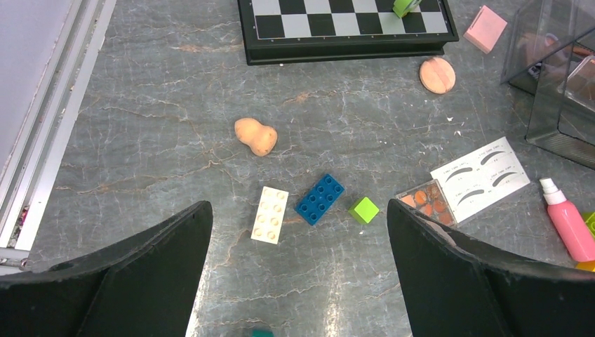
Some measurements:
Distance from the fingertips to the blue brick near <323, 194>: 240 millimeters.
